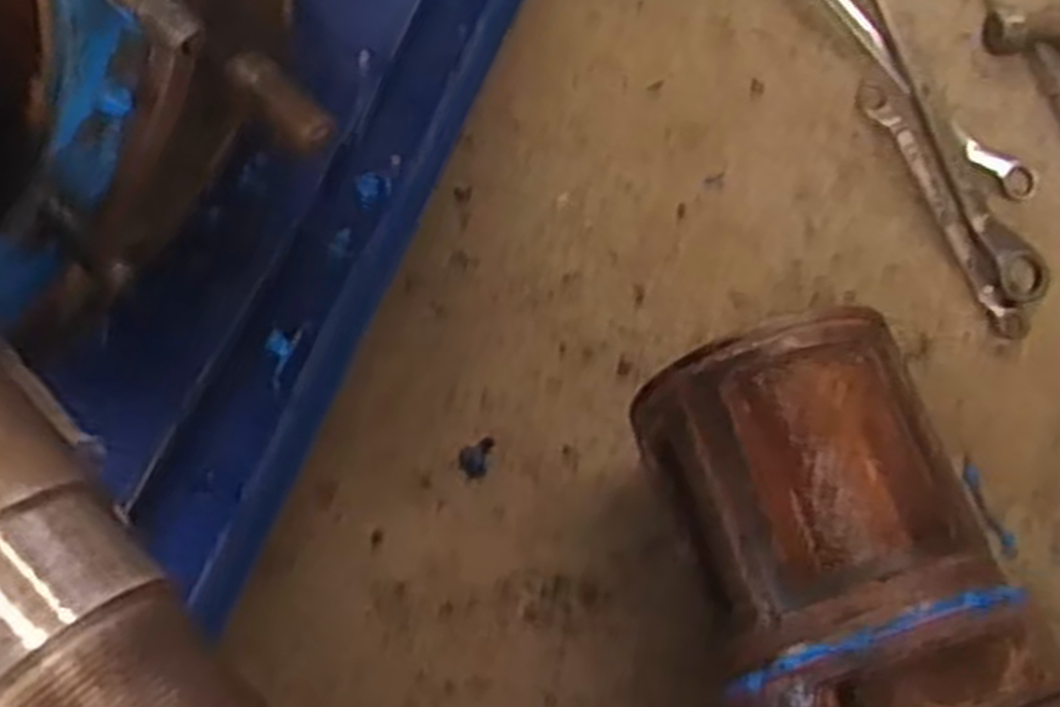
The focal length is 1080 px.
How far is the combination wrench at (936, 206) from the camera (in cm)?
71.9
